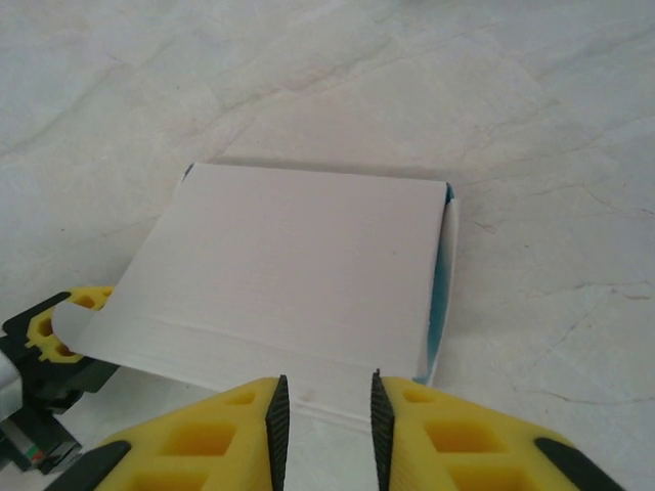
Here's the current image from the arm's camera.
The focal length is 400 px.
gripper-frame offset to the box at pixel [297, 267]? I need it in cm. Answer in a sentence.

In the end effector's own frame, reaching the box at pixel [297, 267] takes a move of 1.7 cm left, 4.1 cm down and 13.6 cm forward.

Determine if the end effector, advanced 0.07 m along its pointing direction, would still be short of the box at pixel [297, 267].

yes

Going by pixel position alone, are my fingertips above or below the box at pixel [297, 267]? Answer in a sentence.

In the image, the fingertips are below the box at pixel [297, 267].

